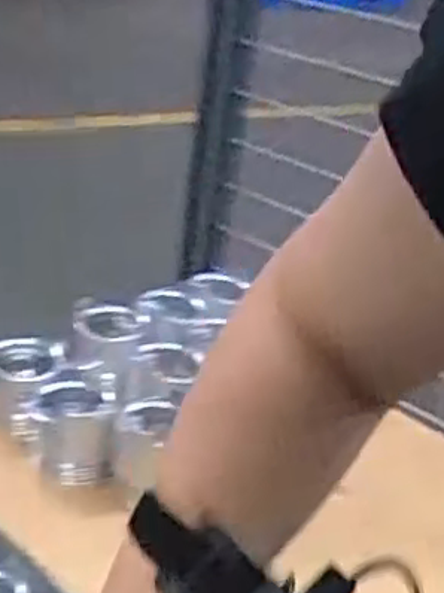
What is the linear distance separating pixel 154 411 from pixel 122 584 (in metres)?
0.54

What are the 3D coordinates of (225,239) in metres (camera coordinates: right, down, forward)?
(0.004, -0.074, 1.232)

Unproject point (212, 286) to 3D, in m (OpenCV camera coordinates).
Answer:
(-0.012, -0.011, 1.146)

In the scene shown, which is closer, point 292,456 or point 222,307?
point 292,456

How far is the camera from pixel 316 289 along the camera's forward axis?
1.080 feet

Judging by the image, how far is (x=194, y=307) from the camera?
1.12 m

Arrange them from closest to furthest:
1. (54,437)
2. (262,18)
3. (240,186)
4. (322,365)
(322,365), (54,437), (262,18), (240,186)

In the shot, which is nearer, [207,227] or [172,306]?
[172,306]

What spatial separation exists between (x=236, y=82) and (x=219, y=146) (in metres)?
0.09

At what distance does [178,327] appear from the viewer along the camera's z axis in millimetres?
1046

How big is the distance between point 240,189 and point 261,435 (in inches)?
34.66

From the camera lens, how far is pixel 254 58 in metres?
1.12

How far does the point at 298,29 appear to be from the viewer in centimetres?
111.7

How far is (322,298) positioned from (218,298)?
805 millimetres

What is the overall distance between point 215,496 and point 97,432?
52.6cm

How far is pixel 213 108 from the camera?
1.13 meters

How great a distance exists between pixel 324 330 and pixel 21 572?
0.54m

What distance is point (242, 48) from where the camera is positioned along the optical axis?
3.598 feet

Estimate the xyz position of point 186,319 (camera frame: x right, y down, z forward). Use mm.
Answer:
(-41, 27, 1081)

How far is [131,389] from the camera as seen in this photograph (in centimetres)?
94.5

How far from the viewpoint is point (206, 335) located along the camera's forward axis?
1.03m

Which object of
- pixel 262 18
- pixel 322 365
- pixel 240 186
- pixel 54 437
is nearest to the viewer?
pixel 322 365

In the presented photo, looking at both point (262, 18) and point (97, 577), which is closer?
point (97, 577)
